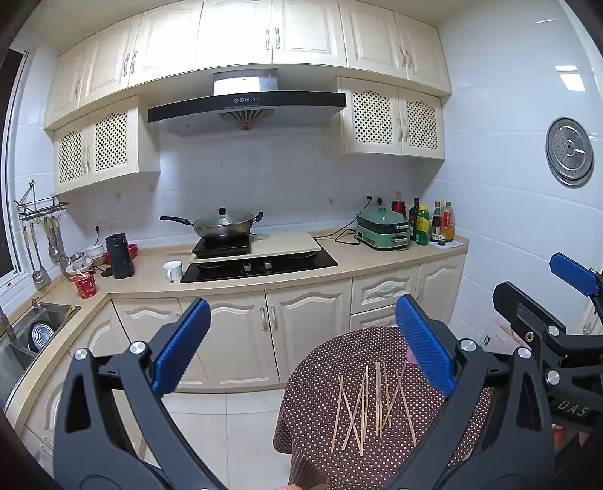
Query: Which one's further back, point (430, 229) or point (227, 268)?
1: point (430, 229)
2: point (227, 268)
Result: 1
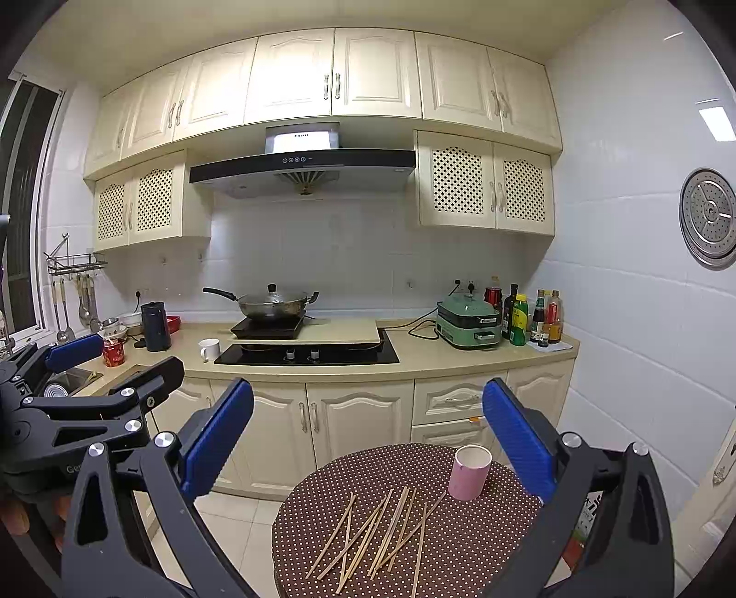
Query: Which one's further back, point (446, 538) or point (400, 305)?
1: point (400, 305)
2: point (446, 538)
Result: 1
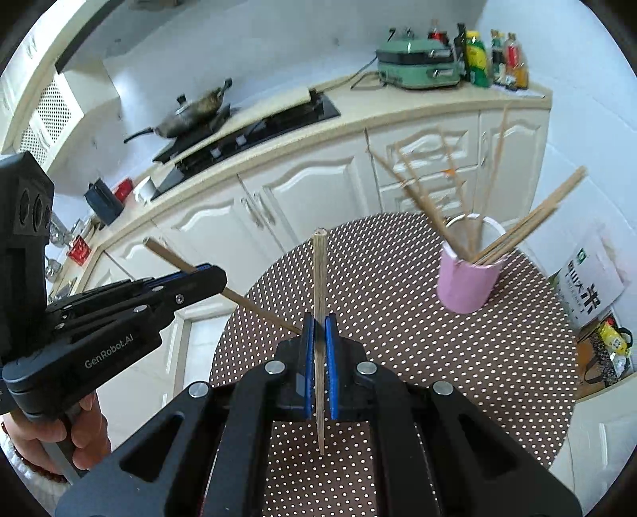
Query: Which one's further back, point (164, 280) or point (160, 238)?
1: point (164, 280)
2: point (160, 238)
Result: 2
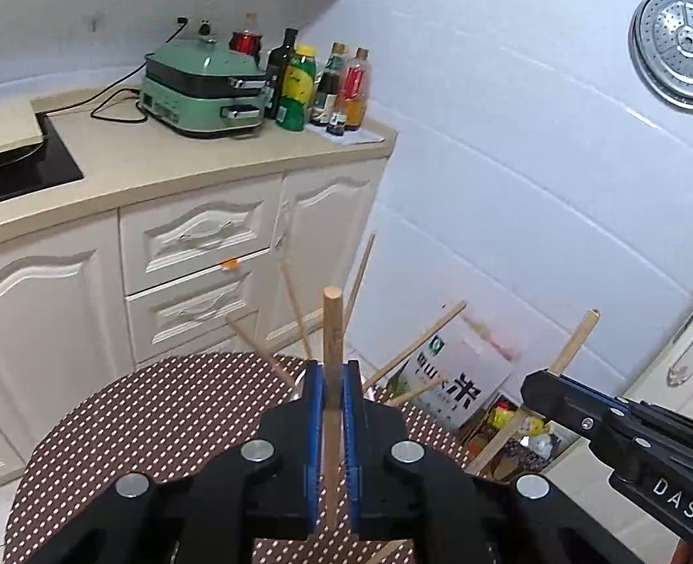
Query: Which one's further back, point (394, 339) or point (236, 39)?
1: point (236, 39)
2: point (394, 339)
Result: 2
